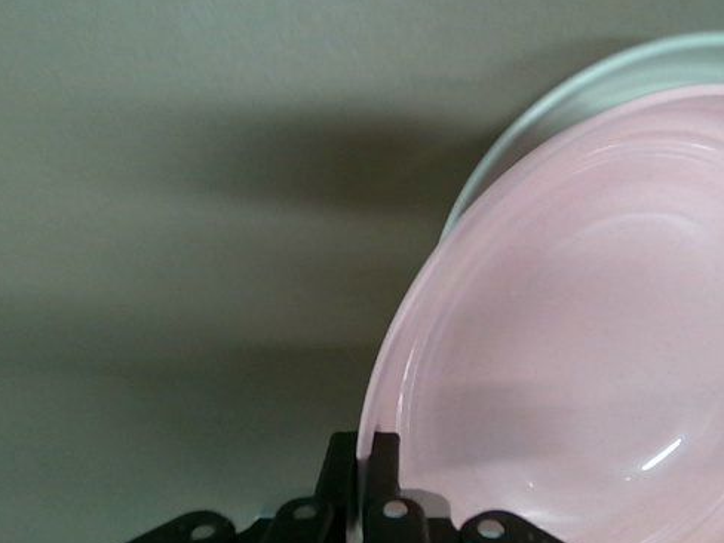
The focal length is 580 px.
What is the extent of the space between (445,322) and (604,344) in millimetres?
63

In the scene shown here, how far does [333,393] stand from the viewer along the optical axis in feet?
0.81

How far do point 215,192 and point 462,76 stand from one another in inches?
3.94

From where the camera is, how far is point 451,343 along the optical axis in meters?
0.24

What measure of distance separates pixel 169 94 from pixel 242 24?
35mm

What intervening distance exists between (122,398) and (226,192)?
9.9 cm

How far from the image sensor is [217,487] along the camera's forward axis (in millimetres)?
263

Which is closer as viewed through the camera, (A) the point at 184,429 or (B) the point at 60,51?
(B) the point at 60,51

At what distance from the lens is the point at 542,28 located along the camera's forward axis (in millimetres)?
199

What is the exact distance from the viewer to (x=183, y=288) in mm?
229

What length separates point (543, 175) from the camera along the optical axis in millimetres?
203

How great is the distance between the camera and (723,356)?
0.21 meters

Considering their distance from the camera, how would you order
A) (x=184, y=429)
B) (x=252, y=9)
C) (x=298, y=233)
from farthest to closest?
(x=184, y=429), (x=298, y=233), (x=252, y=9)

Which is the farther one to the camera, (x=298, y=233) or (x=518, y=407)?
(x=518, y=407)

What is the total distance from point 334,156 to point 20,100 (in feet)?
0.36

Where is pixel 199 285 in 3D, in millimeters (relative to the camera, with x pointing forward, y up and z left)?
(229, -5, 63)

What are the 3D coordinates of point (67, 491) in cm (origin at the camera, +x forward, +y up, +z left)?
(26.0, -9.5, 12.7)

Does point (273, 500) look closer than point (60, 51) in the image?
No

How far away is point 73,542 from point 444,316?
19.6 centimetres

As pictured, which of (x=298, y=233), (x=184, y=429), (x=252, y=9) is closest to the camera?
(x=252, y=9)

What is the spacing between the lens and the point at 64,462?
0.834ft

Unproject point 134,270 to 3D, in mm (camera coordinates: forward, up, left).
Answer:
(225, 0, 87)

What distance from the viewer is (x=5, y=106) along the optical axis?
0.20 m
